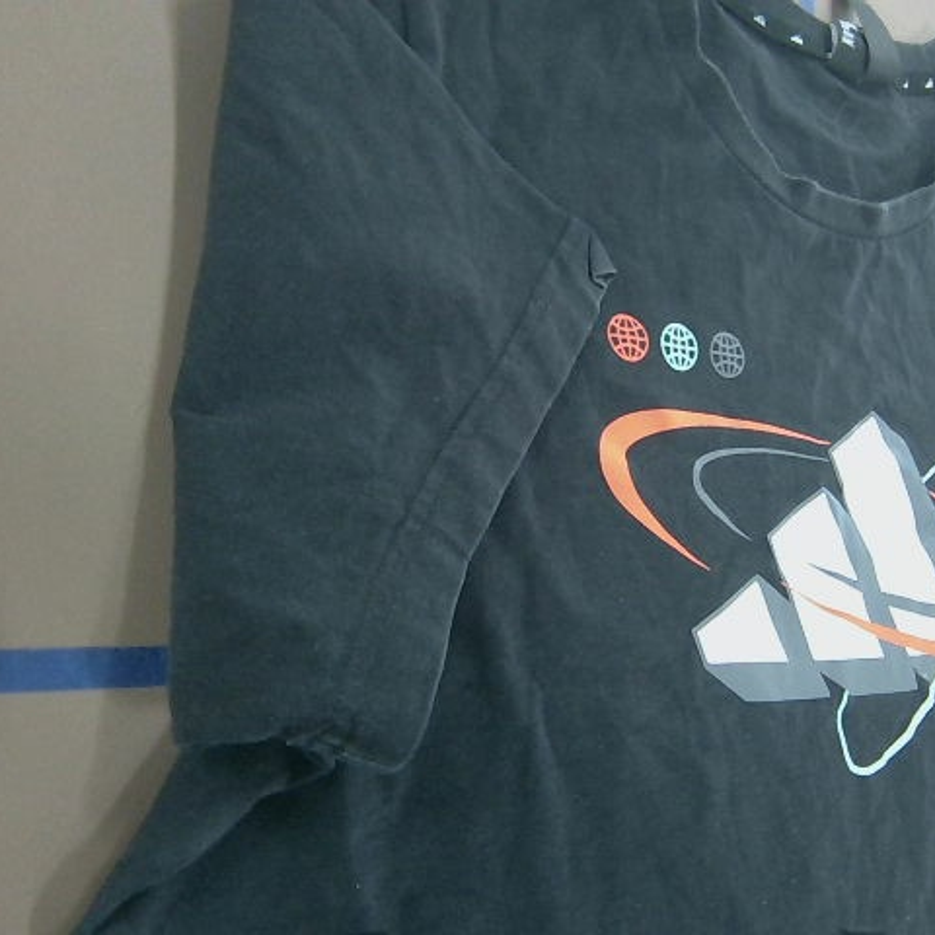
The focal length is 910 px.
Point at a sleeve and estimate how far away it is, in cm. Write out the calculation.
Location: (398, 300)
Endpoints: (181, 359), (545, 415)
Span in pixels = √((545 − 181)² + (415 − 359)²) = 368 px
Actual span ≈ 10.9 cm
Depth = focal length × actual span / span in pixels = 910 × 10.9 / 368 = 27.0 cm
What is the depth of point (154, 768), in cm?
22.1
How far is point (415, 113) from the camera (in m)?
0.28
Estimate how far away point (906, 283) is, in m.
0.41
